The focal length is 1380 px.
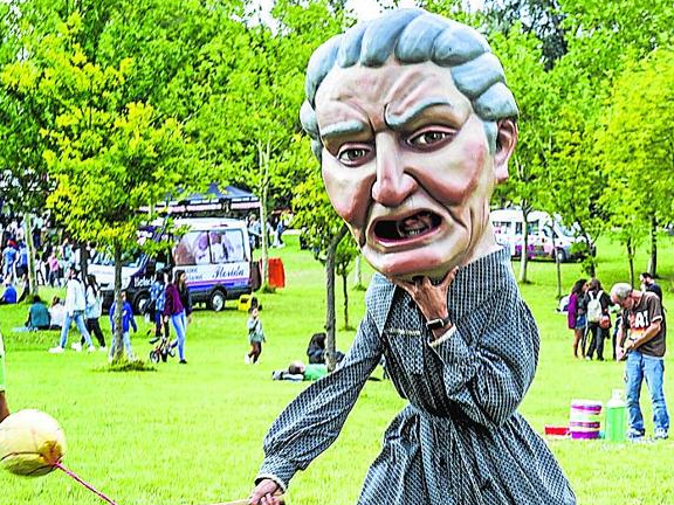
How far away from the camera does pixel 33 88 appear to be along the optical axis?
25559mm

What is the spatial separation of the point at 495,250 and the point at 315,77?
2.86 feet

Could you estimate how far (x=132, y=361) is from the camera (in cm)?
2223

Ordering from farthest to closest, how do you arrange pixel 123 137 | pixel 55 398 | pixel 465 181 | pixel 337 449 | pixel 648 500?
pixel 123 137 > pixel 55 398 > pixel 337 449 > pixel 648 500 > pixel 465 181

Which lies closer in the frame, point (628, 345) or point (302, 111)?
point (302, 111)

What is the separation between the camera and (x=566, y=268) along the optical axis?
45.7 meters

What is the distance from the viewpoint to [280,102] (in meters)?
32.3

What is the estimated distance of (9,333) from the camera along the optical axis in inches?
1144

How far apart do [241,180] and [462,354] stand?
32.5 m

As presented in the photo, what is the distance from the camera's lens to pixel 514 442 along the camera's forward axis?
474cm

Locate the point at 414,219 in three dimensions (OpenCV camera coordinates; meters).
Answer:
(0.26, -0.11, 4.61)

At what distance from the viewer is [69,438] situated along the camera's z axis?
13.4 metres

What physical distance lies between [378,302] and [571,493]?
98cm

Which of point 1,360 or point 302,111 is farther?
point 1,360

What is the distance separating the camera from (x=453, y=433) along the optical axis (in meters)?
4.71

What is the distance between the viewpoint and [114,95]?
886 inches

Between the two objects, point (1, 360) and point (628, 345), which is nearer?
point (1, 360)

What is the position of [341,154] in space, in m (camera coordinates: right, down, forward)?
(0.01, -0.33, 4.70)

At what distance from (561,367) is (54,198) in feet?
28.8

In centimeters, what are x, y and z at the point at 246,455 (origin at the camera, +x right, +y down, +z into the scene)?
(-82, 183, 1242)

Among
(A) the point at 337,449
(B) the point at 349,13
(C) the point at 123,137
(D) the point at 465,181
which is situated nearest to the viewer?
(D) the point at 465,181

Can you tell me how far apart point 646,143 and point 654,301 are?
1627cm

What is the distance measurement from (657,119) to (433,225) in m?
25.7
